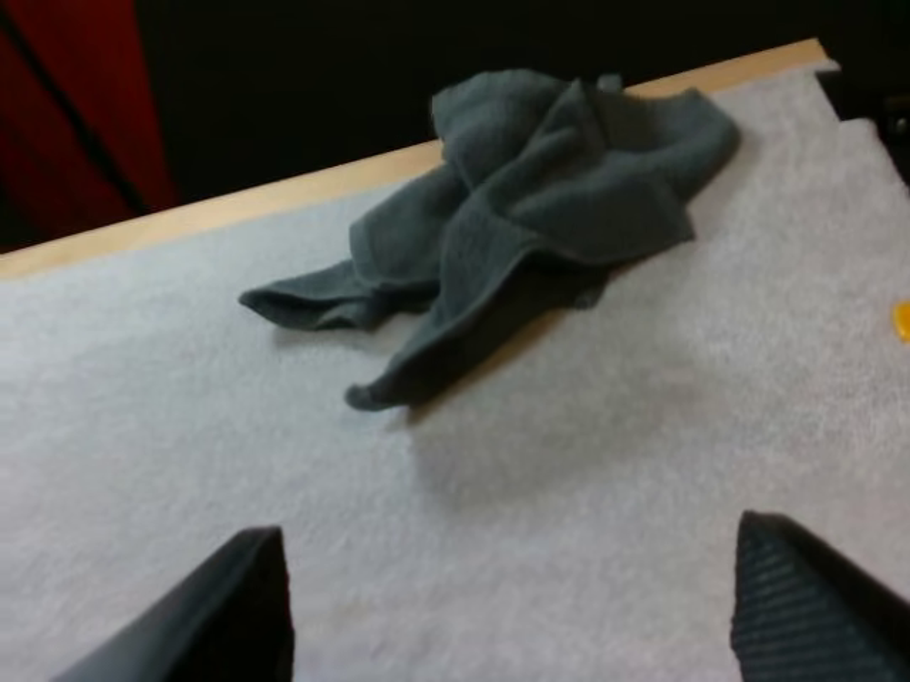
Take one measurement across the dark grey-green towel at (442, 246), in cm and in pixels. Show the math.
Physical size ≈ 25.5 cm
Opposite edges: (319, 329), (665, 98)
Apparent size = √((665 − 319)² + (329 − 98)²) = 416 px
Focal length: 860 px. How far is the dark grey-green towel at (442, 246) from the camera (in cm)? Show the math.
Distance = focal length × physical size ÷ apparent size = 860 × 25.5 ÷ 416 = 52.7 cm
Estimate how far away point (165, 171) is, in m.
1.472
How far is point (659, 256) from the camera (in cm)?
48.6
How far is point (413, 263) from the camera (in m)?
0.524
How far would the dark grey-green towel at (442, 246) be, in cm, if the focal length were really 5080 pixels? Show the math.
Distance = focal length × physical size ÷ apparent size = 5080 × 25.5 ÷ 416 = 311.4 cm
